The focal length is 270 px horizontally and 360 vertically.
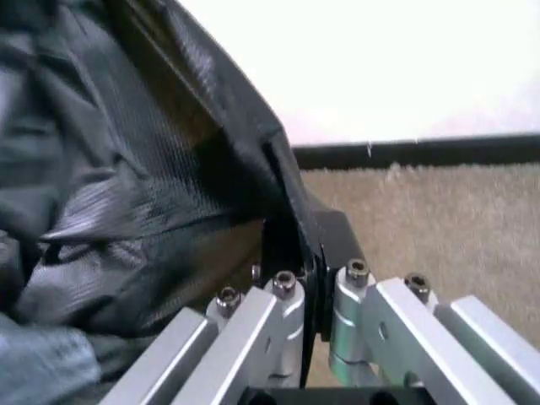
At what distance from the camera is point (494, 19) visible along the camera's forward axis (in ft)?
1.090

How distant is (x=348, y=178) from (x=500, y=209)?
0.822 feet

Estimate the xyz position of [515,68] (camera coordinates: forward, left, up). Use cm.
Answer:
(36.6, -33.6, 13.7)

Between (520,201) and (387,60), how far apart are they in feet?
0.951

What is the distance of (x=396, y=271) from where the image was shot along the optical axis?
460mm

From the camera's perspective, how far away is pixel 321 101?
469 millimetres

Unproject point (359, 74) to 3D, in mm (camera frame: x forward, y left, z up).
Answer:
(419, -142, 149)

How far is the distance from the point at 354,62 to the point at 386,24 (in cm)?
5.8

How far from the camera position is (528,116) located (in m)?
0.411

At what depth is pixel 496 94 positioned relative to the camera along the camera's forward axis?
0.397m

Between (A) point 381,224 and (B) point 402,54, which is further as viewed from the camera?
(A) point 381,224

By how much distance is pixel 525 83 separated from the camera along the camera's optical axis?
0.377 metres

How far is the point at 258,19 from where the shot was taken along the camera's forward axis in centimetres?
39.1

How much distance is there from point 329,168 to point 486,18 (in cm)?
29.9

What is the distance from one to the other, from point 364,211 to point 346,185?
0.184ft

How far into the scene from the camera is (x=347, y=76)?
1.398 feet

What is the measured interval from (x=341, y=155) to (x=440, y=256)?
0.218m

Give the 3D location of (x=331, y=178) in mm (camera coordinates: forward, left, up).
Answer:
(567, -132, 39)

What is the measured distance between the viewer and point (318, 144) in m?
0.542
